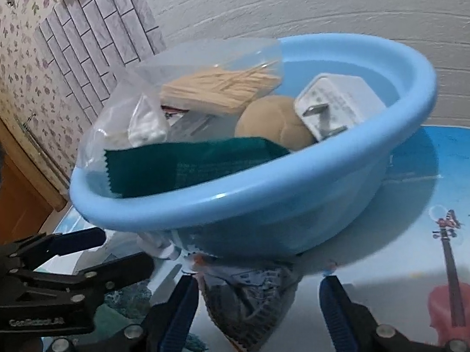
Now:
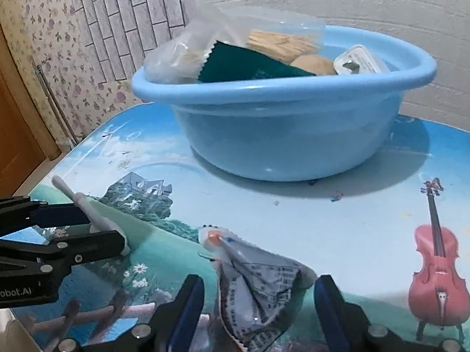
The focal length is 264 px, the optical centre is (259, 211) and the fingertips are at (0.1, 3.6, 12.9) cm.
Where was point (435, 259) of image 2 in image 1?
[454, 332]
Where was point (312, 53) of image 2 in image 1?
[268, 91]
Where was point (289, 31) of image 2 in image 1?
[239, 65]
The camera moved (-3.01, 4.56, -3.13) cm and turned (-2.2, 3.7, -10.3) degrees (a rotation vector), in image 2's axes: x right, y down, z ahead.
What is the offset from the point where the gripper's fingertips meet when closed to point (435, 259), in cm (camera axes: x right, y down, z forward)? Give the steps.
Same point in image 1: (454, 332)
Lens distortion: too large to triangulate
Depth by eye ~ 14.1 cm
Right of the camera ~ 11.4 cm
Down from the camera ~ 3.1 cm
From the fingertips = (right, down, depth) - fingertips = (11.4, 3.1, 14.1) - (0.1, 3.6, 12.9) = (11.3, -0.5, 1.2) cm
Would closing now pinch that exact spot? no
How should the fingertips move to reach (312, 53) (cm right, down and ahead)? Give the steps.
Same point in image 1: (268, 91)
Lens distortion: too large to triangulate
Depth by eye ~ 17.5 cm
Right of the camera ~ 4.1 cm
Down from the camera ~ -12.3 cm
From the fingertips = (right, down, depth) - fingertips = (4.1, -12.3, 17.5) - (0.1, 3.6, 12.9) = (4.0, -15.9, 4.6) cm
Would closing now pinch that exact spot? no
